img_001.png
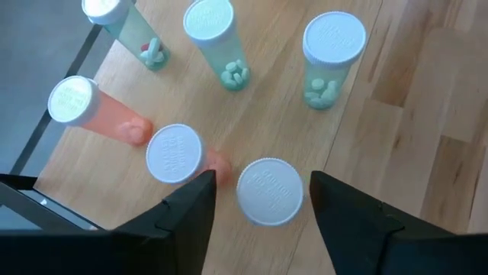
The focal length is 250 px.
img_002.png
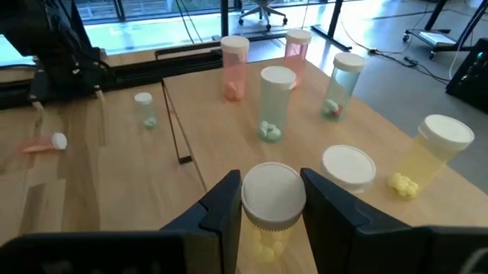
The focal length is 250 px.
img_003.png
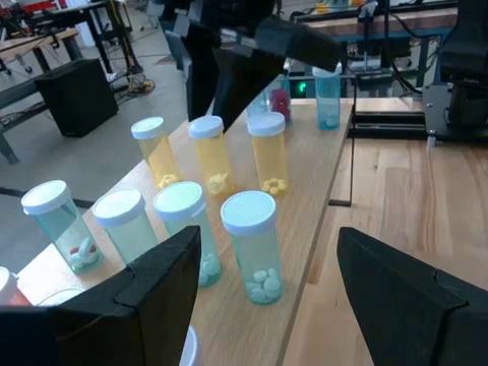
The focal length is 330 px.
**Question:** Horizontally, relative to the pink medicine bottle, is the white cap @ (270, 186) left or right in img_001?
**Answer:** right

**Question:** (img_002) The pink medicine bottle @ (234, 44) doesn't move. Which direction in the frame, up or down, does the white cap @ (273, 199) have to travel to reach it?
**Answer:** up

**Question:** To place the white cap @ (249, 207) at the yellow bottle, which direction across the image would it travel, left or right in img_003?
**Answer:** left

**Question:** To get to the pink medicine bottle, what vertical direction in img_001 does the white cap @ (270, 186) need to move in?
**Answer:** up

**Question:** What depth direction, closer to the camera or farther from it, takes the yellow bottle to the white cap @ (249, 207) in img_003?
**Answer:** closer

